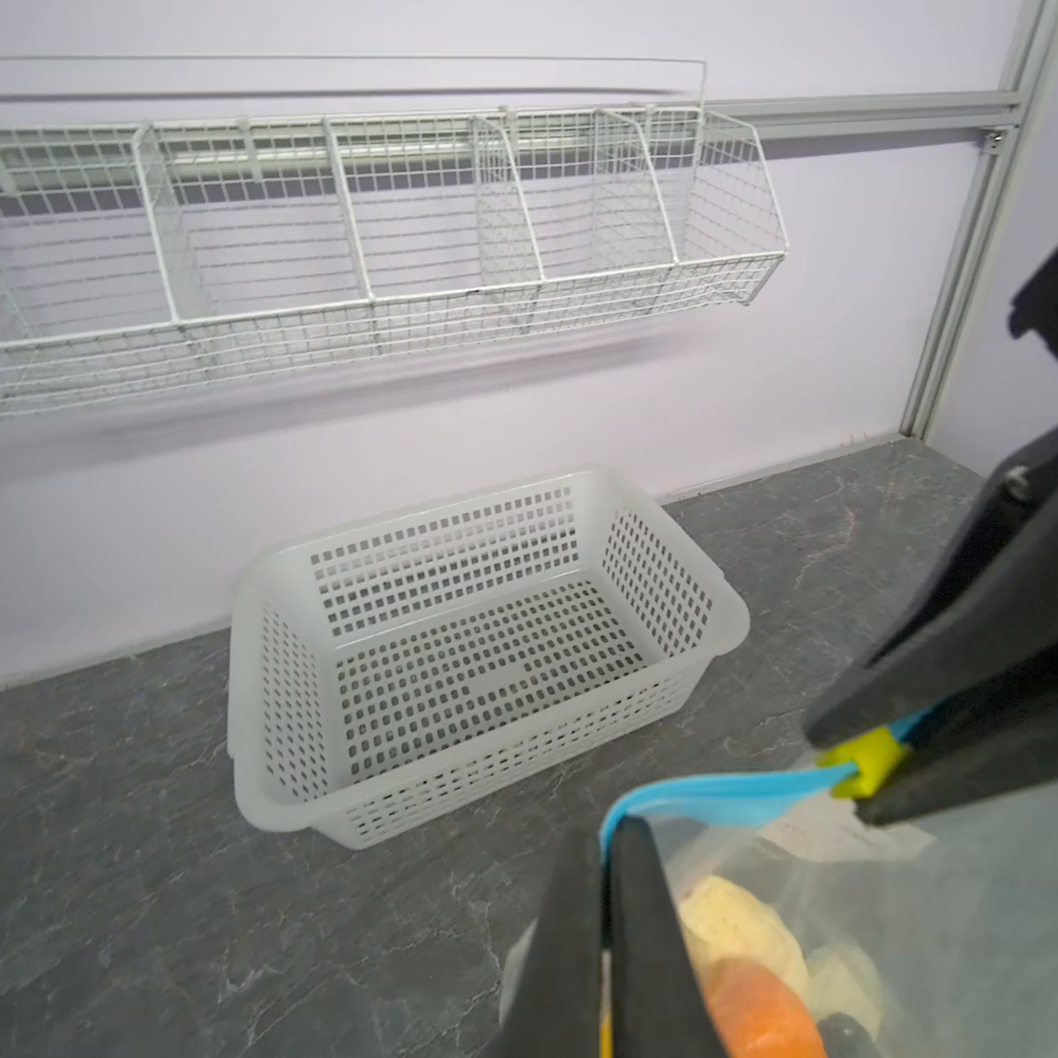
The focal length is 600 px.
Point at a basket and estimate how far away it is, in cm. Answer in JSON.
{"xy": [467, 637], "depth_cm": 56.5}
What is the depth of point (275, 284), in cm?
48.0
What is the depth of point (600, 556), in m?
0.620
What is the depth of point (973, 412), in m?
0.841
